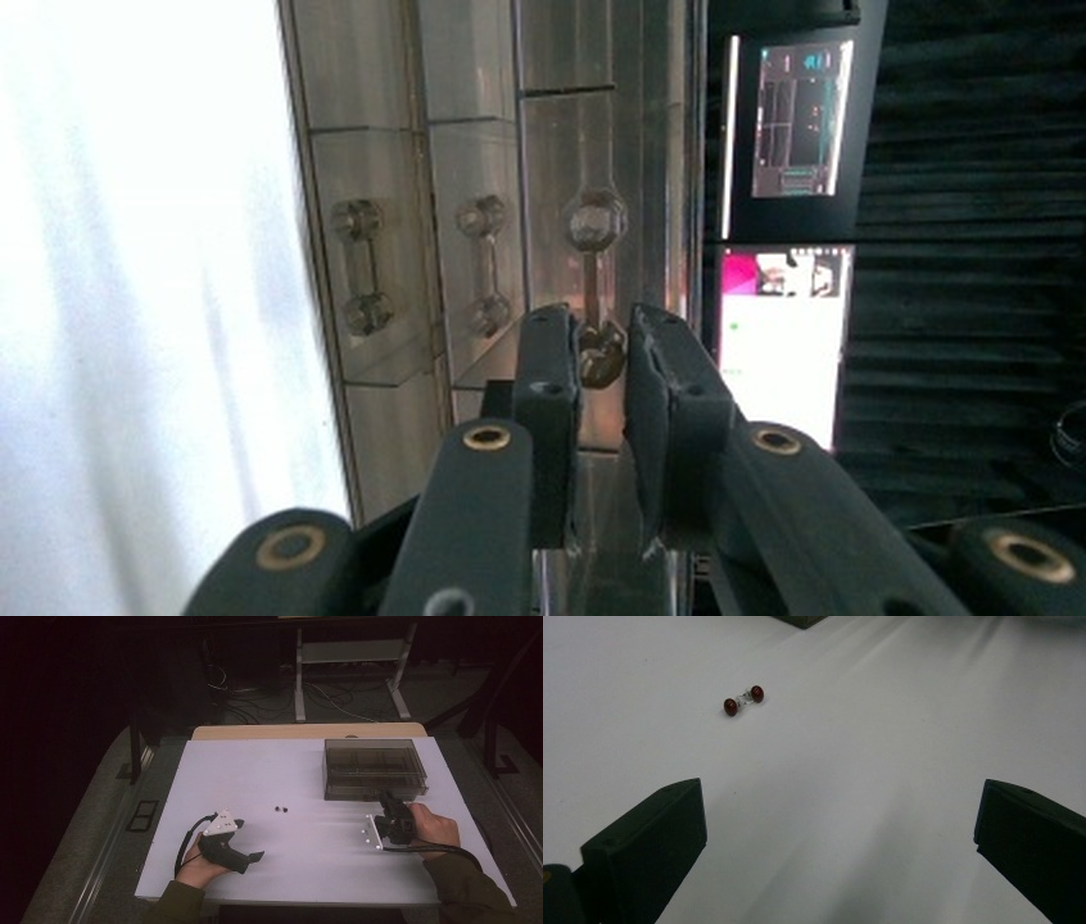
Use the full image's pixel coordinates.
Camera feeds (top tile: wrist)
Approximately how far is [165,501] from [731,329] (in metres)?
1.67

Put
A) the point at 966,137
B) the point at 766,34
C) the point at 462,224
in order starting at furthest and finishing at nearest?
the point at 966,137 > the point at 766,34 > the point at 462,224

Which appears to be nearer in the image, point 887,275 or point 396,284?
point 396,284

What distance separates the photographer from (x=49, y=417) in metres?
0.09

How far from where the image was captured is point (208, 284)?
121mm

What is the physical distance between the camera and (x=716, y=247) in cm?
165.2

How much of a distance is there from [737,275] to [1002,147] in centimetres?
88.5

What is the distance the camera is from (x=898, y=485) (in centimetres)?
187.5

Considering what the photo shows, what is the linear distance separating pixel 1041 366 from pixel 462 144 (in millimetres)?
2235

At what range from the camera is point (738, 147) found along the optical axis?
1.60m

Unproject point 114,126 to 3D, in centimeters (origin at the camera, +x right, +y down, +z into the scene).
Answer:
(-7.7, -3.3, 9.9)

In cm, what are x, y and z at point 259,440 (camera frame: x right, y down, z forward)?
(-7.1, 3.3, 13.9)

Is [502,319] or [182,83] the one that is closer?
[182,83]

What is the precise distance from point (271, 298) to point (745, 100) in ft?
5.50

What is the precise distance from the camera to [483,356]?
14.8 centimetres

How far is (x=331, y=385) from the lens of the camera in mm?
165

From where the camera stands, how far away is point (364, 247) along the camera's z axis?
0.485 ft
